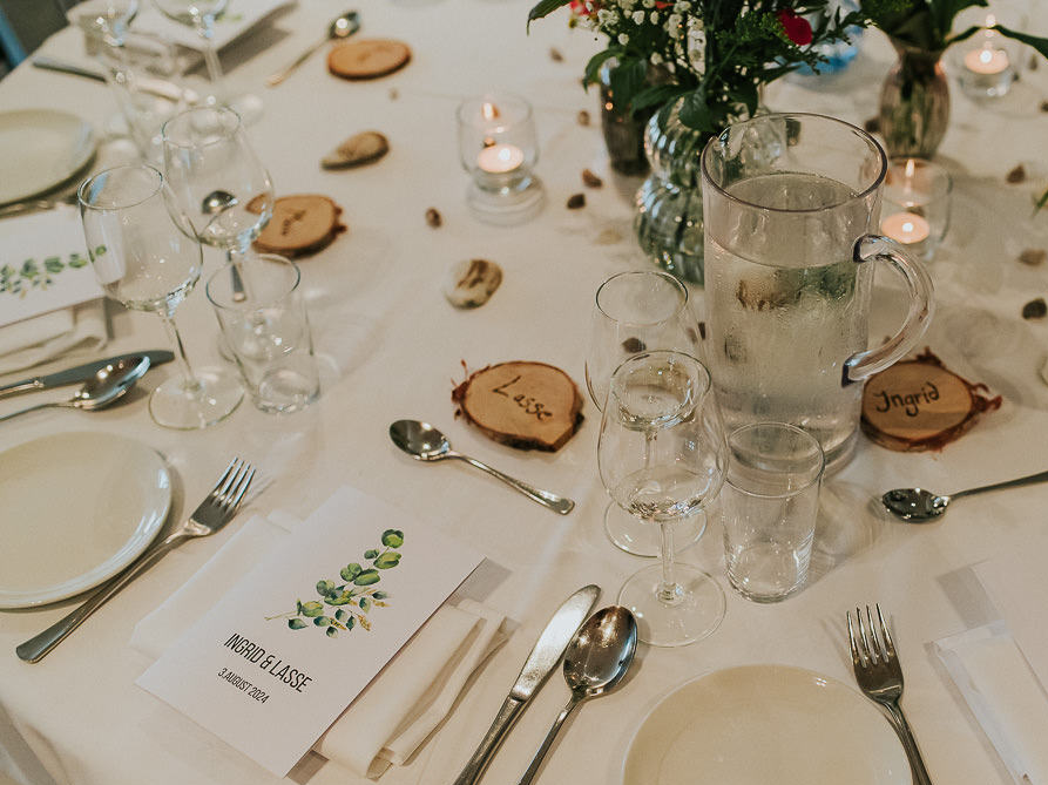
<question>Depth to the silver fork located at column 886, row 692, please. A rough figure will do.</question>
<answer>The camera is 83 cm from the silver fork located at column 886, row 692.</answer>
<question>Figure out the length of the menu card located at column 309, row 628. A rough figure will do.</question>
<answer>It comes to about 18 cm.</answer>
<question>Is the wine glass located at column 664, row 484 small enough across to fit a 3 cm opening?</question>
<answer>No</answer>
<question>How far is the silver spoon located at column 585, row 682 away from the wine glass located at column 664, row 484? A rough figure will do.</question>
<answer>Somewhere around 13 cm.</answer>
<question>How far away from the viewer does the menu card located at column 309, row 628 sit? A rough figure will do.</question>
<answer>84 cm.</answer>
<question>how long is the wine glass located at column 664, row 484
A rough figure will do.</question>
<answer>That's around 17 cm.</answer>
